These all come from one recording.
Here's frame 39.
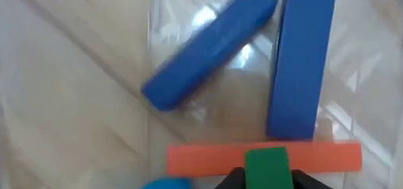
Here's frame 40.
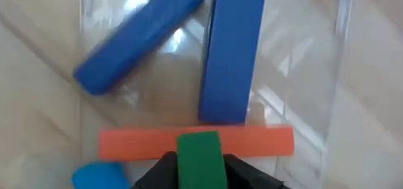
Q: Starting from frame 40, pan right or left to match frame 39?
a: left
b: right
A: a
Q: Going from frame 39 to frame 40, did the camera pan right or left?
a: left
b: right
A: b
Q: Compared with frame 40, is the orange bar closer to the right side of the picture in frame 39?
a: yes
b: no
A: a
